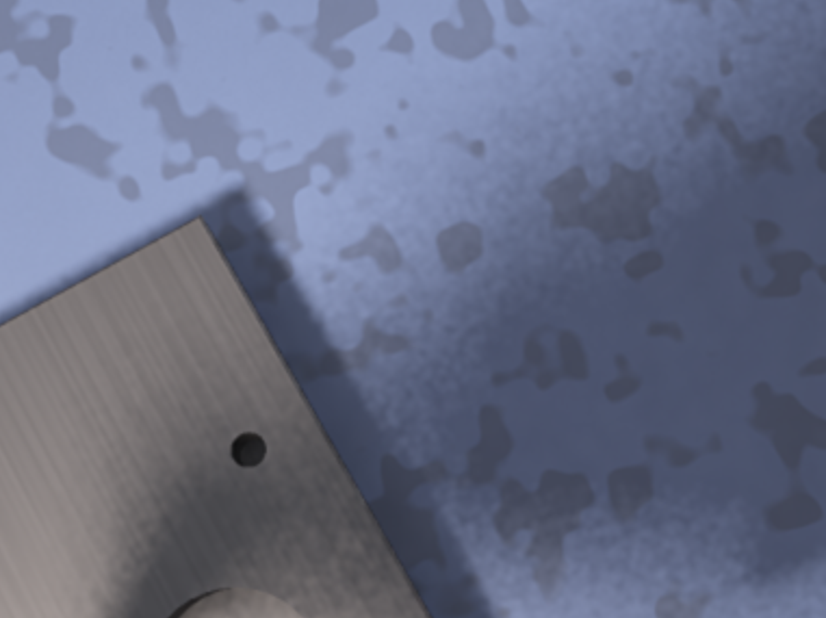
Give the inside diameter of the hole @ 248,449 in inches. 0.2 inches.
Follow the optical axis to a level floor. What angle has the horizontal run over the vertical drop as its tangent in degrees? 14°.
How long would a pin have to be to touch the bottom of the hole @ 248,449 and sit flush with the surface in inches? 0.3 inches.
